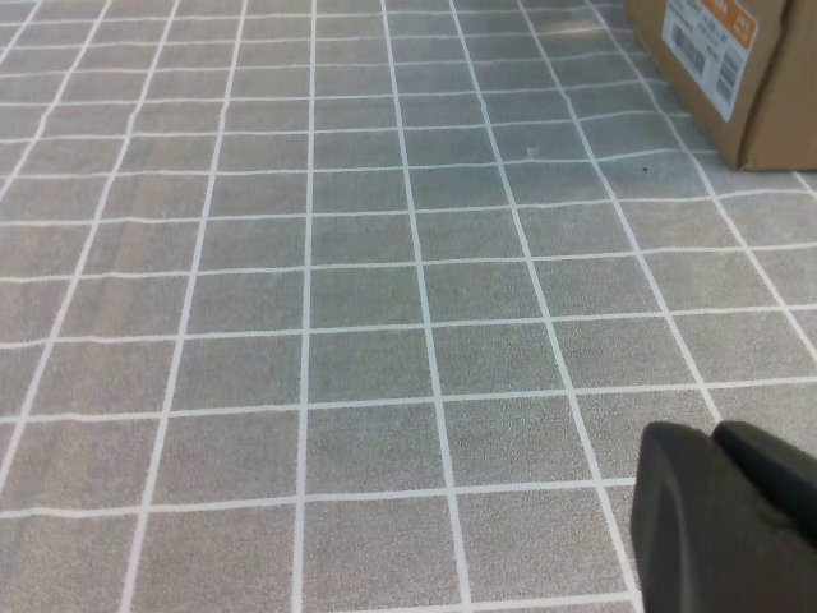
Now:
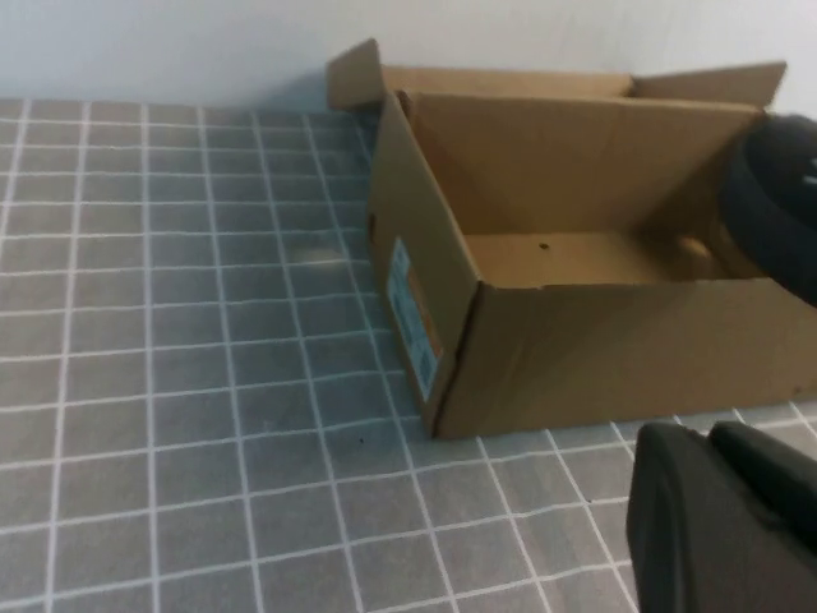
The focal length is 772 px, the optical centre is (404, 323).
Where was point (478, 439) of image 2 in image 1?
[796, 175]
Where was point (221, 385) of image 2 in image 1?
[474, 122]
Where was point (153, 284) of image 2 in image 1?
[394, 49]
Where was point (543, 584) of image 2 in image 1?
out of view
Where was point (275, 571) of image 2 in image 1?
[553, 268]
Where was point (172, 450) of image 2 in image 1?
[428, 169]
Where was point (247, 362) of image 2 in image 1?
[500, 105]
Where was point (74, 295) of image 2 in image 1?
[317, 55]
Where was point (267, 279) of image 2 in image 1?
[516, 44]
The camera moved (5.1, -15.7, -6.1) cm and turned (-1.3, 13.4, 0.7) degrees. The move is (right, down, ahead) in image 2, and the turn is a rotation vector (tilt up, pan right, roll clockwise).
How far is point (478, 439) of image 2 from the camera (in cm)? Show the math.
Same point in image 1: (796, 175)
Lens distortion: small
Corrected for the turn = (796, 175) rotated by (1.3, -13.4, -0.7) degrees = (589, 166)
Disparity in y = 166 − 439 = -273 px
Pixels from centre = 166 − 323 = -157 px
Depth = (focal length × move down − pixels from centre × move ahead) ÷ disparity = (772 × (-15.7) − (-157) × (-6.1)) ÷ (-273) = (-12120.4 − 957.7) ÷ (-273) = -13078.1 ÷ (-273) = 47.9 cm
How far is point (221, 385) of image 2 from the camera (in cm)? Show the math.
Same point in image 1: (474, 122)
Lens distortion: small
Corrected for the turn = (474, 122) rotated by (1.3, -13.4, -0.7) degrees = (290, 102)
Disparity in y = 102 − 385 = -283 px
Pixels from centre = 102 − 323 = -221 px
Depth = (focal length × move down − pixels from centre × move ahead) ÷ disparity = (772 × (-15.7) − (-221) × (-6.1)) ÷ (-283) = (-12120.4 − 1348.1) ÷ (-283) = -13468.5 ÷ (-283) = 47.6 cm
